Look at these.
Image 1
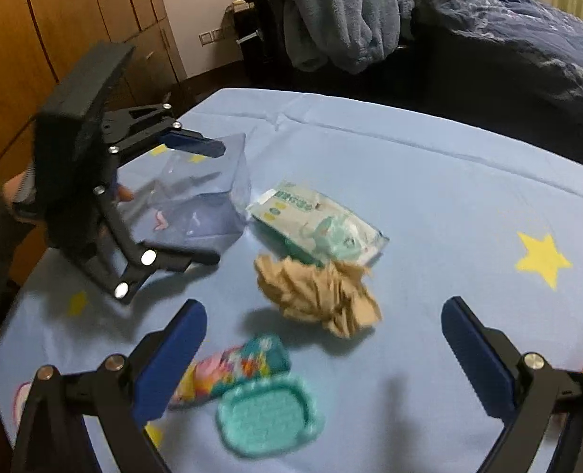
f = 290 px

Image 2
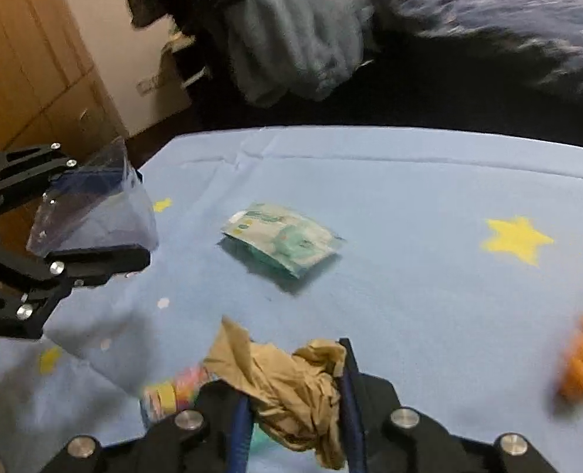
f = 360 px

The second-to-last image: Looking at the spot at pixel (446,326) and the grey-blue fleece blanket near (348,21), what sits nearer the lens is the spot at pixel (446,326).
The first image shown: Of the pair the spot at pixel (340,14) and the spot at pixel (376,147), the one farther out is the spot at pixel (340,14).
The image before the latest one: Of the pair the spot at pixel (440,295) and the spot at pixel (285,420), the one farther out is the spot at pixel (440,295).
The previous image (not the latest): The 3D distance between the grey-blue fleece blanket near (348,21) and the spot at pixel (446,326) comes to 61.1 cm.
